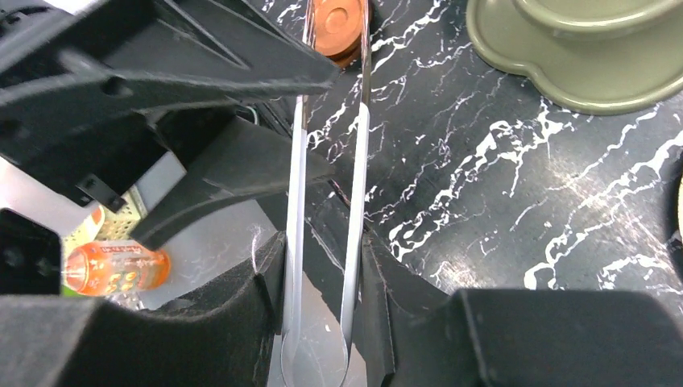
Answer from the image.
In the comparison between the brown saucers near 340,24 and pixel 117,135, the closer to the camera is pixel 117,135.
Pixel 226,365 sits 0.07 meters from the camera.
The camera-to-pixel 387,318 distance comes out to 0.08 meters.
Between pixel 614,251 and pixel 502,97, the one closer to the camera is pixel 614,251.
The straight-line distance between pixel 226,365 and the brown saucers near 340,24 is 0.53 meters.
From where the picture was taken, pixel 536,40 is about 0.40 meters away.
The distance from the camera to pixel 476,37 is 0.43 meters.
